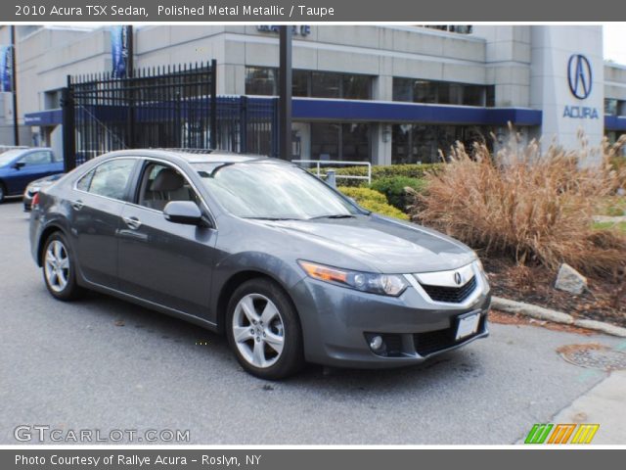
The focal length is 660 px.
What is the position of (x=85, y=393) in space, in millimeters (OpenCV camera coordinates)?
(-1511, 1049, 4410)

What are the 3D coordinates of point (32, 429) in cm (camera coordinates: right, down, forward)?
(-163, 113, 386)

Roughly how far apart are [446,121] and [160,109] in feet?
64.8

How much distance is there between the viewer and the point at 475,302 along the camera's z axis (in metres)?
4.81

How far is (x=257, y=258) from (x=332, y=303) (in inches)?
26.8

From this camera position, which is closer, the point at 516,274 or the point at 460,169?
the point at 516,274

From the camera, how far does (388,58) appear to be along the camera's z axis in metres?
28.5

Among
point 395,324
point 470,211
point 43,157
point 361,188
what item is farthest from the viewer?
point 43,157

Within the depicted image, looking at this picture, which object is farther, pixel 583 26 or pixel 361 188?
pixel 583 26

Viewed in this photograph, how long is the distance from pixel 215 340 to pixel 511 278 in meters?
3.68

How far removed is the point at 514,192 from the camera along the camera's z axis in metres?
8.12

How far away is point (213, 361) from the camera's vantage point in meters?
5.11

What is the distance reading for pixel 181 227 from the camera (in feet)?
17.3

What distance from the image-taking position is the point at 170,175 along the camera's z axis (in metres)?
5.77

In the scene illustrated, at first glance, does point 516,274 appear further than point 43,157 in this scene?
No

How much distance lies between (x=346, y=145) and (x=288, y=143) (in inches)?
726

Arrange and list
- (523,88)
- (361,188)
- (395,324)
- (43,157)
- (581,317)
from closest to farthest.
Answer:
1. (395,324)
2. (581,317)
3. (361,188)
4. (43,157)
5. (523,88)

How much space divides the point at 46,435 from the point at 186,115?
9.52m

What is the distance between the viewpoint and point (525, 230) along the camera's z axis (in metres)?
7.93

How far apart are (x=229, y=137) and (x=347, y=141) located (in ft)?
50.5

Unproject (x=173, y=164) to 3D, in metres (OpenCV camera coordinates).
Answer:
(-1.20, -0.61, 5.74)

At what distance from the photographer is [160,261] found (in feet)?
17.5

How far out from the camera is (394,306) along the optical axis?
4.30 m
